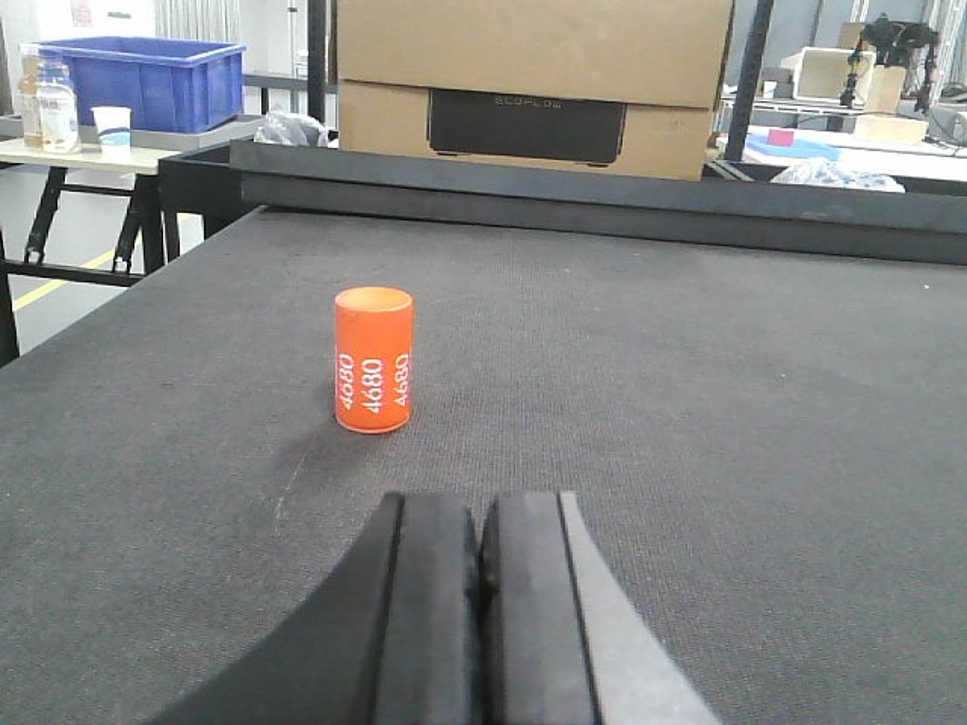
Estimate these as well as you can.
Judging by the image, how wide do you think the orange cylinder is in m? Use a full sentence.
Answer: The width across the orange cylinder works out to 0.04 meters.
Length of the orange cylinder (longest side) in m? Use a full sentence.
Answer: End to end, the orange cylinder spans about 0.09 meters.
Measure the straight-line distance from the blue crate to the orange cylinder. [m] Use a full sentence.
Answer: The orange cylinder lies at a distance from the blue crate of about 1.35 meters.
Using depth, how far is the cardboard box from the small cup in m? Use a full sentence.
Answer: Measured in 3D, the distance from the cardboard box to the small cup is 0.94 meters.
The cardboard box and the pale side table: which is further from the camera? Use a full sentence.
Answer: Comparing the pale side table and the cardboard box, the more distant object is the pale side table.
